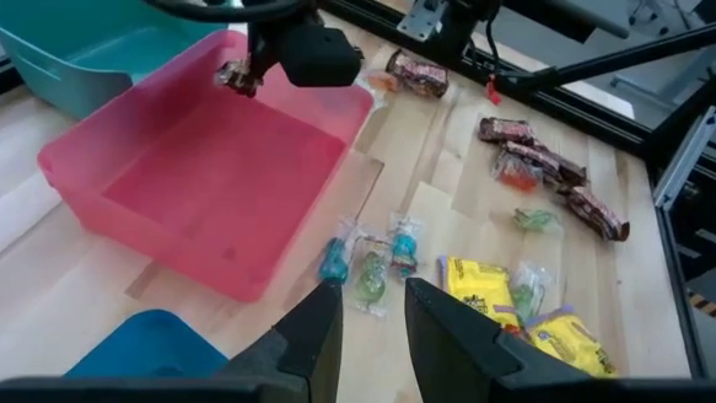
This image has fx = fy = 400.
Input: how far is the hand from the red plastic bin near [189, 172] at the finger tips
(in cm) Round it. Number only.
Output: 32
Input: how far r the fingers from the yellow packet near [475, 280]
(in cm) Round it. Number only.
Output: 29
